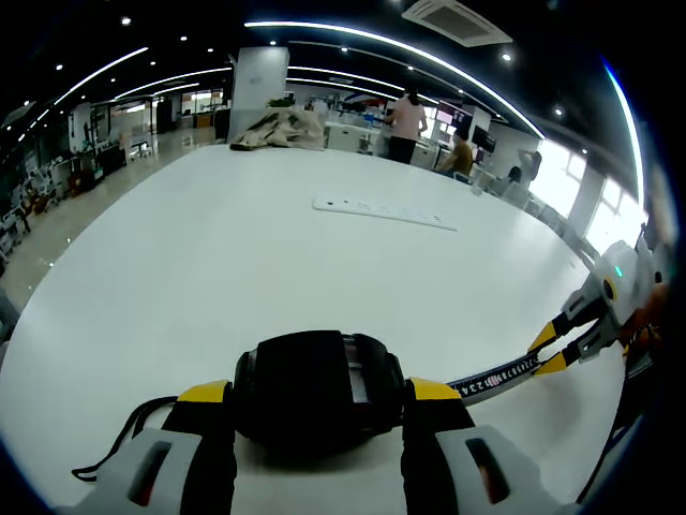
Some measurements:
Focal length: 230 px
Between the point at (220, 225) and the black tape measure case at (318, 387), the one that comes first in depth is the black tape measure case at (318, 387).
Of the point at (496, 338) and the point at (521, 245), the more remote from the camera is the point at (521, 245).
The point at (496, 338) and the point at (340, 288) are 200 mm apart.
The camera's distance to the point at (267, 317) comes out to 191 mm.
